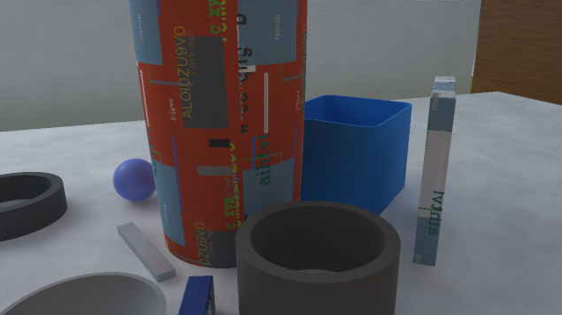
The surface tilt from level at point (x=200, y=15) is 90 deg.
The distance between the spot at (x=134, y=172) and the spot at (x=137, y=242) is 3.3 in.
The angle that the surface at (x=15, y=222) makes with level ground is 90 deg.
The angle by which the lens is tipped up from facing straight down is 71 deg.
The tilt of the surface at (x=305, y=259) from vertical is 0 deg.
